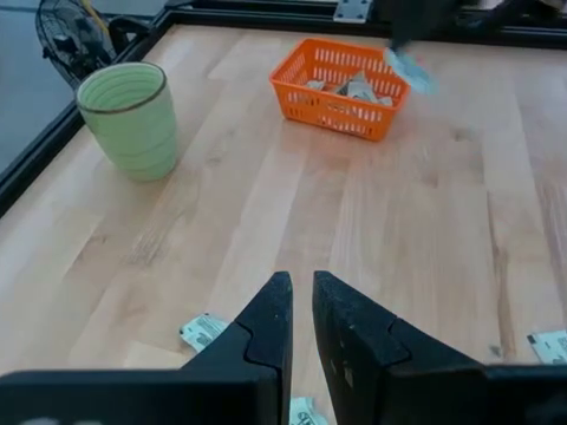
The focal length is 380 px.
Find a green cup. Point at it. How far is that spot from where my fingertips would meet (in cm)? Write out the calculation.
Where the fingertips would meet: pixel (298, 283), depth ≈ 11.0 cm
Green cup: pixel (145, 119), depth ≈ 35.4 cm
Forward = object depth − fingertip depth = 35.4 − 11.0 = 24.4 cm
Right of the fingertips ≈ -11.9 cm
Down from the fingertips ≈ -10.9 cm
Straight-line distance = √(forward² + right² + down²) = √(24.4² + (-11.9)² + (-10.9)²) = 29.3 cm
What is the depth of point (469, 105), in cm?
47.1
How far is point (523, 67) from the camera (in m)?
0.514
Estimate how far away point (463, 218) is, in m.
0.362
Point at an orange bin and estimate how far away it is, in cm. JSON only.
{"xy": [326, 60], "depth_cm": 49.6}
